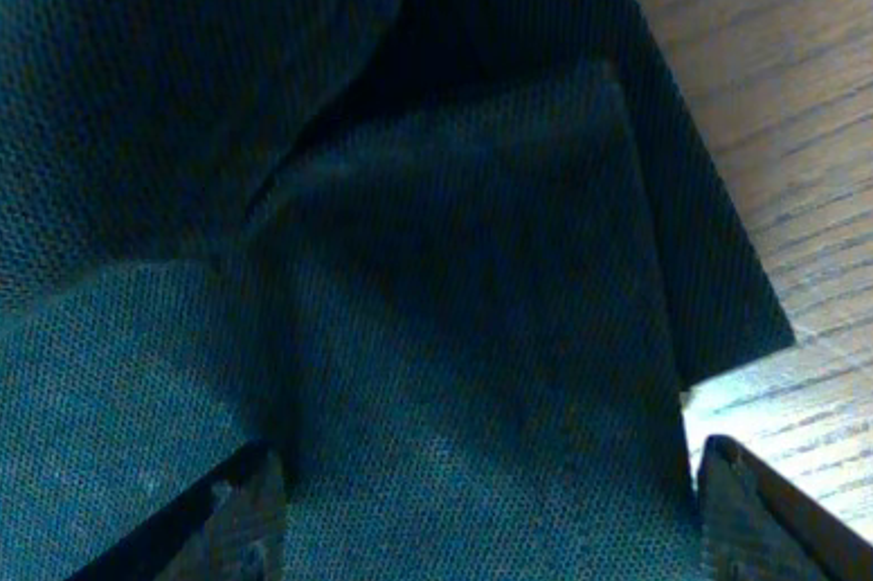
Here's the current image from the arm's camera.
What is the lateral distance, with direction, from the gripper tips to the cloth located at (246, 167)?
left by 2.9 cm
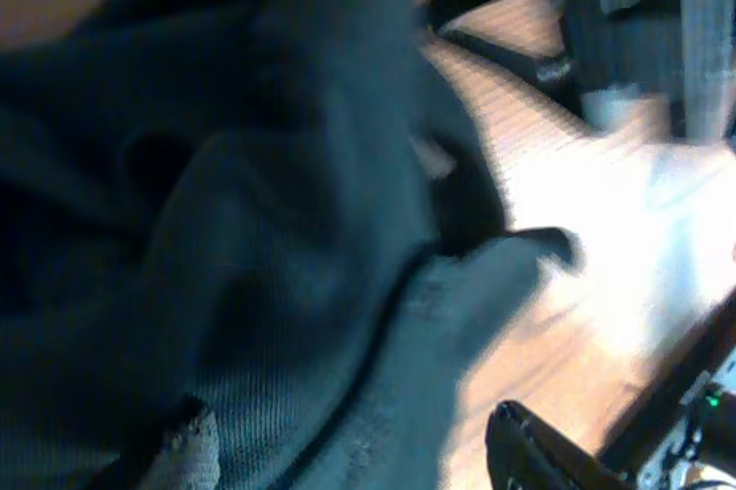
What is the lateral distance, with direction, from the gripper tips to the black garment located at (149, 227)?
left by 6.1 cm
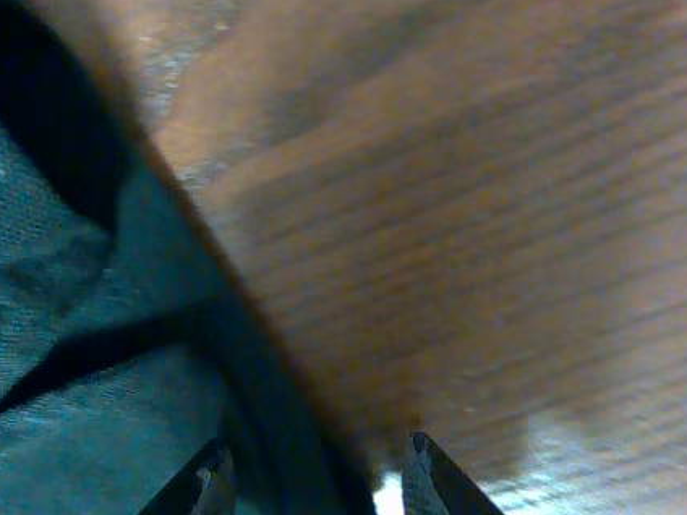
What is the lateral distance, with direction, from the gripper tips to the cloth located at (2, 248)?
left by 6.0 cm
